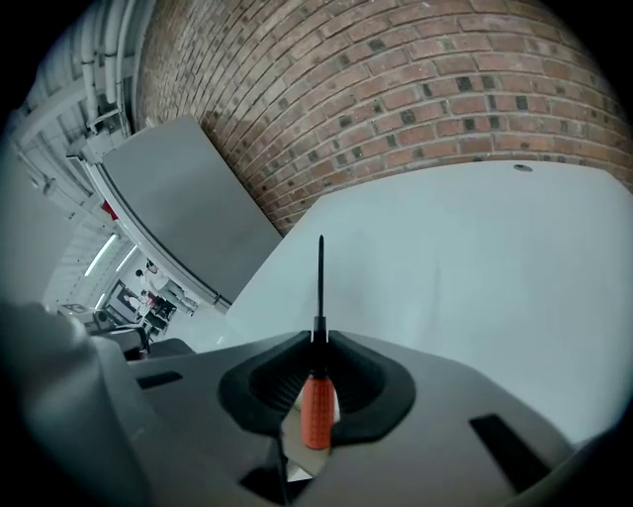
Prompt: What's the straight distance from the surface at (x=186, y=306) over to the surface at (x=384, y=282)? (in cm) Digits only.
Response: 357.7

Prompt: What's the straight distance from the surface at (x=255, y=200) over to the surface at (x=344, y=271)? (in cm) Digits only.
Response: 85.2

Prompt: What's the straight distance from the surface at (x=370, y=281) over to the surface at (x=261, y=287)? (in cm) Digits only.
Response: 27.2

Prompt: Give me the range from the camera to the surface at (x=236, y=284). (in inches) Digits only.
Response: 27.1

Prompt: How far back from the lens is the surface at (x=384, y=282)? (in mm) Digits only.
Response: 211

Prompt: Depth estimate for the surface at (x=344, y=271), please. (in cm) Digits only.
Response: 26.7

